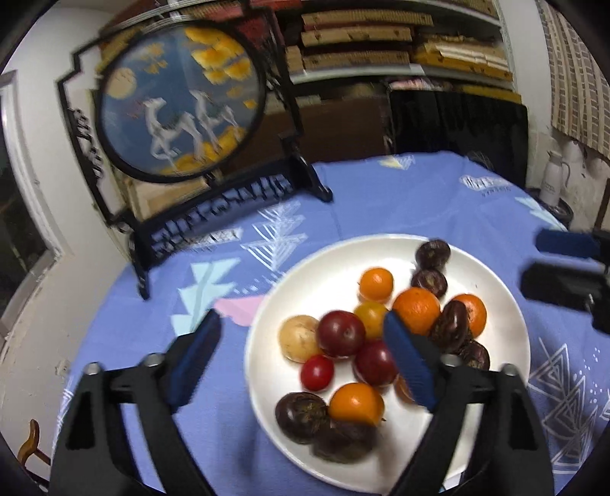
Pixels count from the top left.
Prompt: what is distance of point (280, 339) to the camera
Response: The camera is 18.6 cm from point (280, 339).

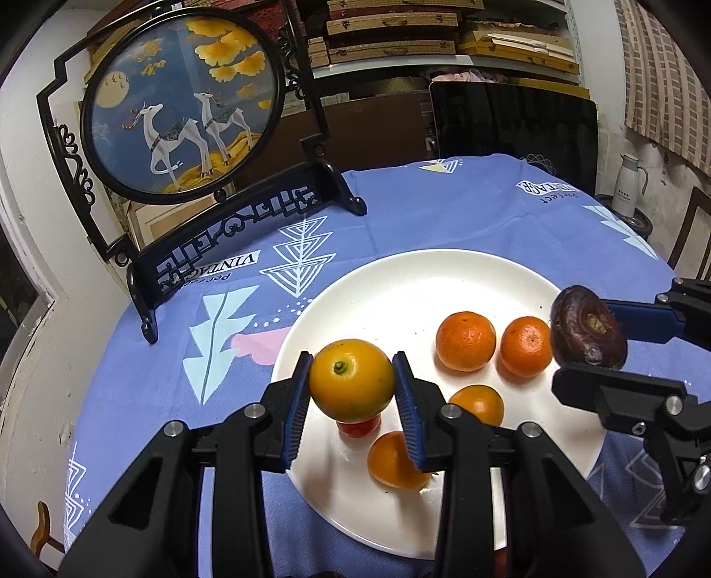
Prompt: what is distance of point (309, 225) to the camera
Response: The camera is 42.9 cm from point (309, 225).

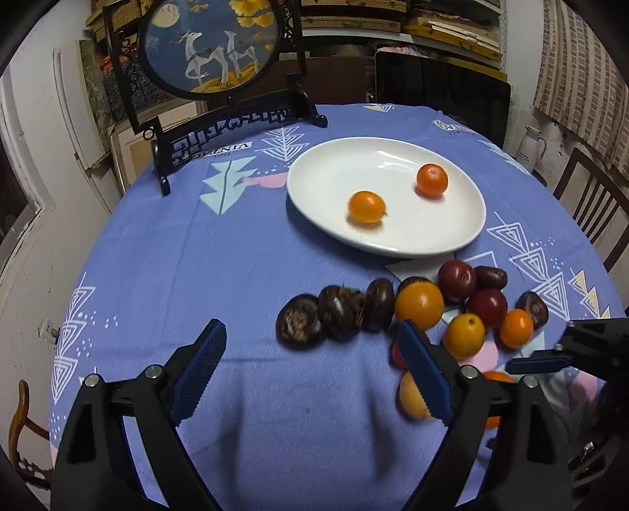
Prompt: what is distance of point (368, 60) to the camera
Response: The camera is 89.4 cm from point (368, 60).

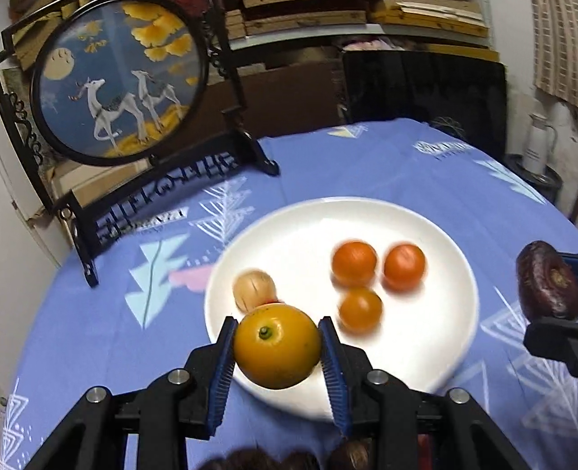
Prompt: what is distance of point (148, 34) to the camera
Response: The camera is 31.5 cm from point (148, 34).

